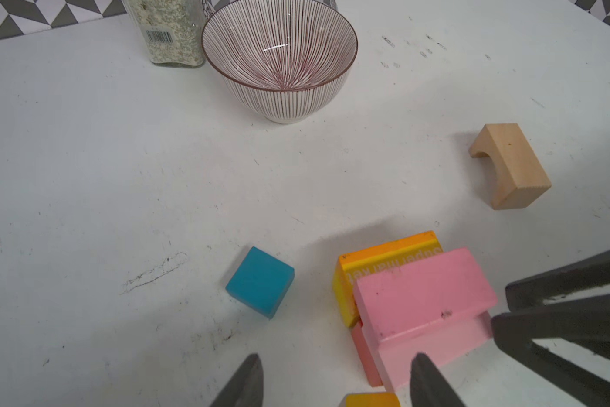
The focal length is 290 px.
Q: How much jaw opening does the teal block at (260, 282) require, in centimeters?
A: 3.2
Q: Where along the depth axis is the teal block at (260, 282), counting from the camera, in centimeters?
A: 17.4
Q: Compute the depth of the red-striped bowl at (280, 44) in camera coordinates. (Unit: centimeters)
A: 26.8
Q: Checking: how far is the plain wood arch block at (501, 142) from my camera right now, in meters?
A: 0.229
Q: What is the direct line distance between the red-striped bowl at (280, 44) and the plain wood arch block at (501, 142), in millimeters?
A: 205
